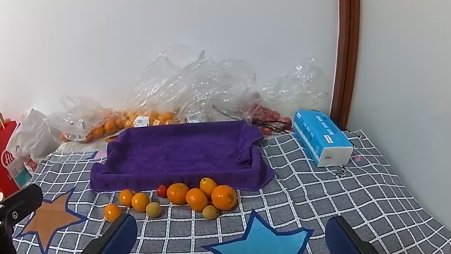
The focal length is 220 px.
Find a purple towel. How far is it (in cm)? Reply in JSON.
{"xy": [146, 158], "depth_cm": 50.1}
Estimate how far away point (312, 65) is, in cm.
59.0
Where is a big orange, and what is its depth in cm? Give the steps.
Pixel: (224, 196)
Endpoints: (211, 197), (236, 197)
Apparent size = 236 − 211 = 25 px
Physical size ≈ 4.3 cm
Depth = focal length × physical size / apparent size = 220 × 4.3 / 25 = 37.8 cm
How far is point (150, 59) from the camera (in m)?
0.610
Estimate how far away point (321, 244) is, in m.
0.296
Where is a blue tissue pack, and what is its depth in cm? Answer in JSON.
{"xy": [321, 139], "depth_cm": 44.0}
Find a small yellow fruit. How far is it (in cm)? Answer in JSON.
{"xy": [210, 212], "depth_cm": 35.4}
